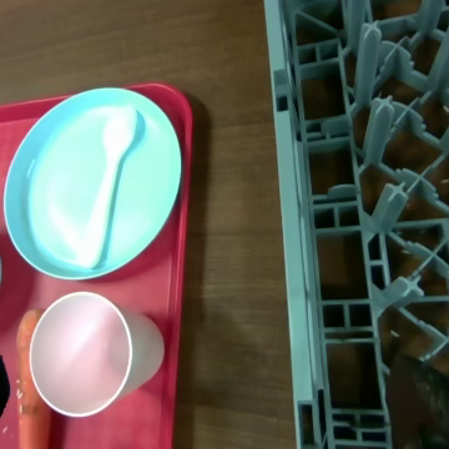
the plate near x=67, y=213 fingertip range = 12.5 inches
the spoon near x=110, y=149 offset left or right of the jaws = Left: 3.2 inches
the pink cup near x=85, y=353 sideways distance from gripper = Left: 3.3 inches
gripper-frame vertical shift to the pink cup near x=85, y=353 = Down: 5.9 inches
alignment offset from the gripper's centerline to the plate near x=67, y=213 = Left: 4.8 inches / down: 3.2 inches
